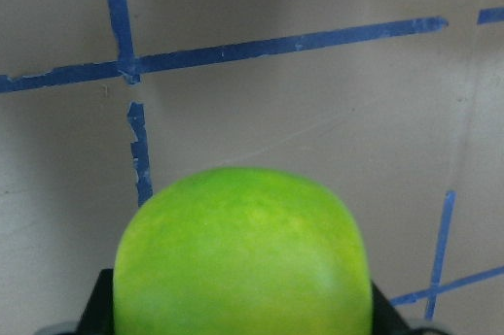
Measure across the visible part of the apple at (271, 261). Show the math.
Real span ≈ 9.1 cm
Opposite edges: (115, 261), (366, 261)
Apparent span = 366 - 115 = 251 px
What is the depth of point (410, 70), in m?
0.303
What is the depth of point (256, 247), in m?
0.147
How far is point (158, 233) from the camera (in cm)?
15.6
